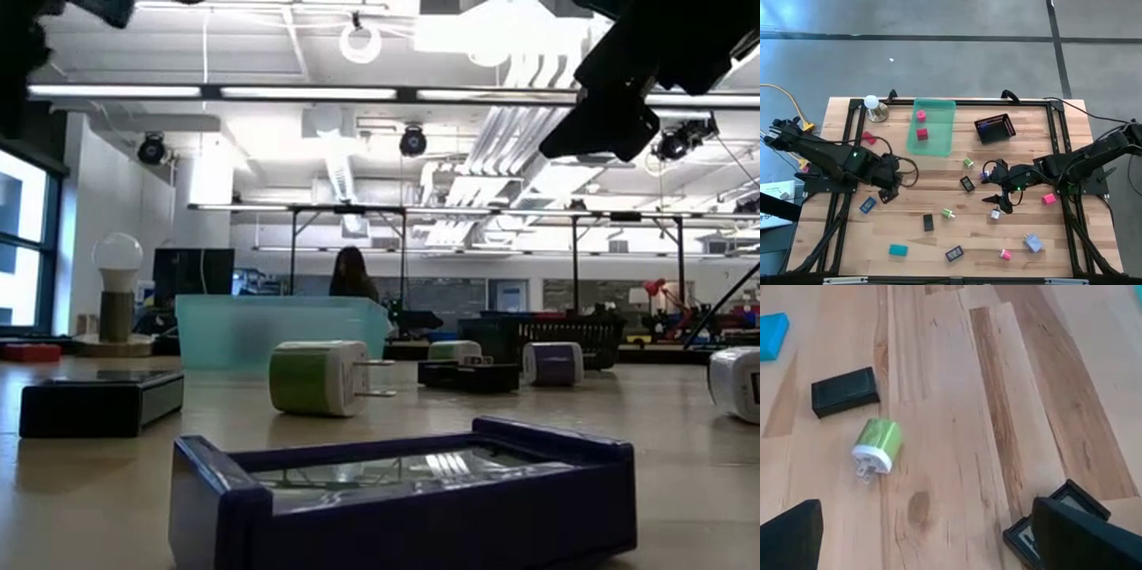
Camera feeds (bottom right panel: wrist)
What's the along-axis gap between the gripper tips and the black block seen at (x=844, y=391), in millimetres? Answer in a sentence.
Looking down the gripper's axis, the fingertips are behind the black block seen at (x=844, y=391) by 244 mm.
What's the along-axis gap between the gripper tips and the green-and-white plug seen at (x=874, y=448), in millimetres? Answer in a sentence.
Looking down the gripper's axis, the fingertips are behind the green-and-white plug seen at (x=874, y=448) by 169 mm.
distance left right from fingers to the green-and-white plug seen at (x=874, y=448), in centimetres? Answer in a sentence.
The side offset from the fingertips to the green-and-white plug seen at (x=874, y=448) works out to 3.0 cm left.
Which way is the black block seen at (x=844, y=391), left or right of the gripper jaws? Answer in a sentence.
With the gripper as reference, the black block seen at (x=844, y=391) sits to the left.
